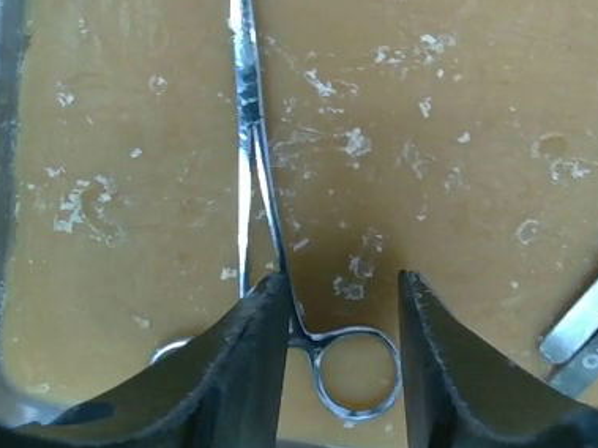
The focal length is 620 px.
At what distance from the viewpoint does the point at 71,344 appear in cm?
16.7

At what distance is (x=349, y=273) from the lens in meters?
0.156

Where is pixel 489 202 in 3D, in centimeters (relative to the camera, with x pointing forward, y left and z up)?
(14.7, -4.7, 0.5)

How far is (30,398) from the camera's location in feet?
0.565

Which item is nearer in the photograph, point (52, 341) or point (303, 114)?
point (303, 114)

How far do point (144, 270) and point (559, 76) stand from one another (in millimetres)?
111

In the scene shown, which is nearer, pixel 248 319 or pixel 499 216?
pixel 248 319

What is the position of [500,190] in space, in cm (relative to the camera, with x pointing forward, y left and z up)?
(14.6, -4.9, 0.8)

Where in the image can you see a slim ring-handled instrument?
(246, 109)

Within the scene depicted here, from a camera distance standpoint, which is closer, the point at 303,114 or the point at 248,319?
the point at 248,319

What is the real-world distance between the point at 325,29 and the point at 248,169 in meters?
0.037

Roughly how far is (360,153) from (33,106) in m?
0.075

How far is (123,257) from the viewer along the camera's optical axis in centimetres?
15.8

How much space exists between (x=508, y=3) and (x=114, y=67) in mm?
90

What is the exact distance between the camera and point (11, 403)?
0.559ft

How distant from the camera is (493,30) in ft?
0.435

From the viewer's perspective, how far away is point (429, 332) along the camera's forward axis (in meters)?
0.102

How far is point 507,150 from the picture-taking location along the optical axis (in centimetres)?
14.2
